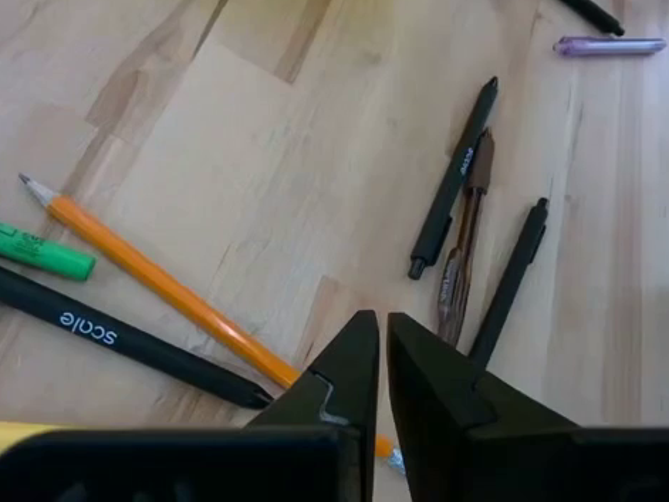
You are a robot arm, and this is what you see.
(1) If you crop this photo a little at a time from the top edge, which of the black pen at [436, 226] or the purple pen at [574, 46] gets cut off first?
Solution: the purple pen
(2) Taking max over x of the image's centre point and the purple pen at [574, 46], which would be picked, the centre or the object?
Solution: the object
(3) If a cursor that belongs on the purple pen at [574, 46] sat on the black pen at [436, 226] instead, which way would it be off, left or right?
Solution: left
(4) If pixels are streamed from the bottom row upward, does the purple pen at [574, 46] arrive before the black pen at [436, 226]?
Solution: no
